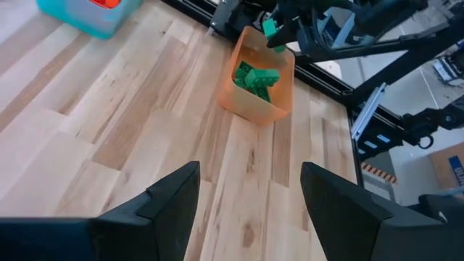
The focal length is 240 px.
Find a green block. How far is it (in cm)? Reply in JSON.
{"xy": [262, 78], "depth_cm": 44.7}
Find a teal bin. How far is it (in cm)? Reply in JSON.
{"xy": [98, 20], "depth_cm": 36.3}
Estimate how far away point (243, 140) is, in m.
0.42
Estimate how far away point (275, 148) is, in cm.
45.3
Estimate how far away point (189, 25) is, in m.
0.51
